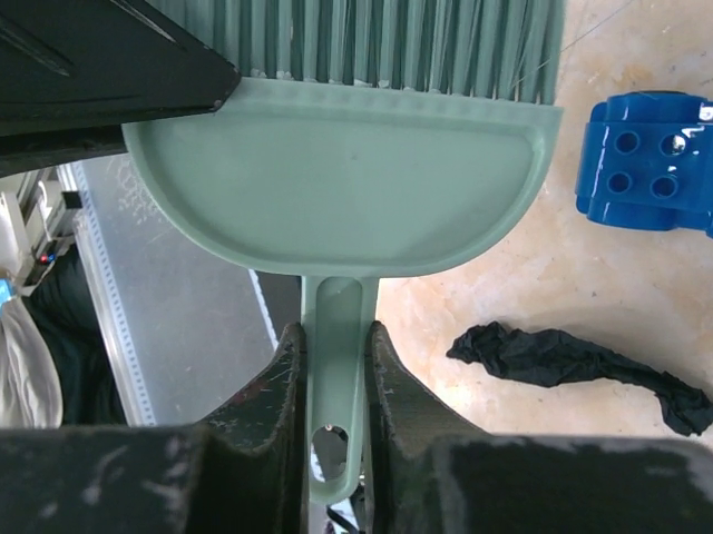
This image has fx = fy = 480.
What distance is the blue toy at 696,164 from the camera at, in inches?
Answer: 7.1 inches
How far left or right should I steer the arm to line up with the blue toy at 696,164, in inches?
Answer: right: 5.3 inches
Does the direction the gripper faces take it within 0.89 inches of the bristled plastic brush at 355,177?
Answer: nope
